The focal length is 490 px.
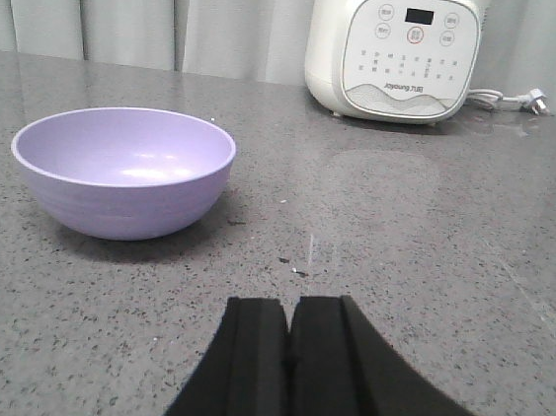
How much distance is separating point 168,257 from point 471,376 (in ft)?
0.607

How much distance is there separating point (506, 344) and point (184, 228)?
0.212 metres

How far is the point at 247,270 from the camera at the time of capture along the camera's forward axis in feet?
1.001

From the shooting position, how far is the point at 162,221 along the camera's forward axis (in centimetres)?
28.8

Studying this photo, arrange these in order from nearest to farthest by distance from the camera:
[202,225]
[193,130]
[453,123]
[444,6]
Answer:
[202,225], [193,130], [444,6], [453,123]

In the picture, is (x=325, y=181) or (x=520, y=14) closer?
(x=325, y=181)

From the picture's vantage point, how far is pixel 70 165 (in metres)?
0.348

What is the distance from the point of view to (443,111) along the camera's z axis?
574 millimetres

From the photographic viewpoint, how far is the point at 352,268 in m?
0.320

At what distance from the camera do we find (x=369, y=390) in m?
0.075

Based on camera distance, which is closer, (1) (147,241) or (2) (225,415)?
(2) (225,415)

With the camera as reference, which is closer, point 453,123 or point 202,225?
point 202,225

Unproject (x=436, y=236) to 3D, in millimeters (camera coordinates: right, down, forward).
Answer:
(120, 21, 371)

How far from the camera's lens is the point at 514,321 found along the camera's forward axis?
0.947 ft

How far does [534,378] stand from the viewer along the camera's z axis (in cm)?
25.0

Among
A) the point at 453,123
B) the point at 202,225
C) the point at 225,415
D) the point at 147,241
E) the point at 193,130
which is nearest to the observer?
the point at 225,415

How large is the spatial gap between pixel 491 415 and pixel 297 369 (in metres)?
0.183

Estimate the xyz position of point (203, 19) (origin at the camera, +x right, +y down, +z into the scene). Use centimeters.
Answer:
(-10.5, -27.0, 70.1)

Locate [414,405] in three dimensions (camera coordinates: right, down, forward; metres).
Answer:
(0.020, 0.029, 0.071)

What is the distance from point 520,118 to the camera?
2.359 feet

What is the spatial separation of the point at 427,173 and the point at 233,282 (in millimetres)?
269

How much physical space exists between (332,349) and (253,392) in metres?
0.019

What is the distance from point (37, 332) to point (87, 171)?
14.4 cm
